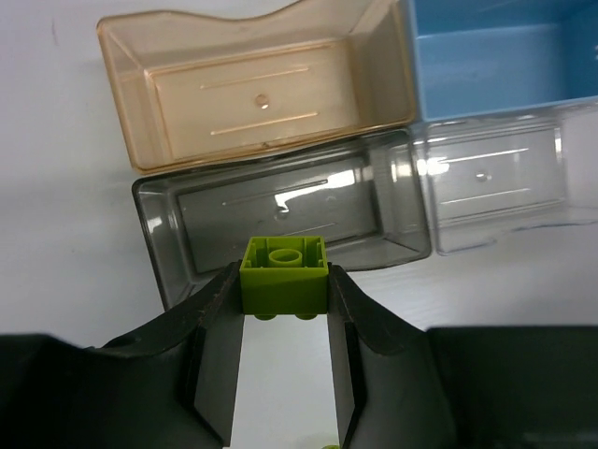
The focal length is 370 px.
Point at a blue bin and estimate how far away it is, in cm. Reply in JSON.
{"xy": [494, 55], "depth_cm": 28.0}
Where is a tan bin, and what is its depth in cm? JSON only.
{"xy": [251, 94], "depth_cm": 25.7}
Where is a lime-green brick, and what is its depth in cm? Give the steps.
Position in the image: (283, 275)
Endpoints: (240, 276), (327, 276)
Size in pixels = 327 - 240 = 87 px
True size ≈ 3.1 cm
Distance from the camera = focal length × true size / size in pixels = 370 × 3.1 / 87 = 13.2 cm
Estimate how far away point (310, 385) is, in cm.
28.5
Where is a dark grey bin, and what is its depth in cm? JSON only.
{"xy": [280, 201], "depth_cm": 26.8}
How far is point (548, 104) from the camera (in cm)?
21.5
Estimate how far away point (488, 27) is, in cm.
27.2
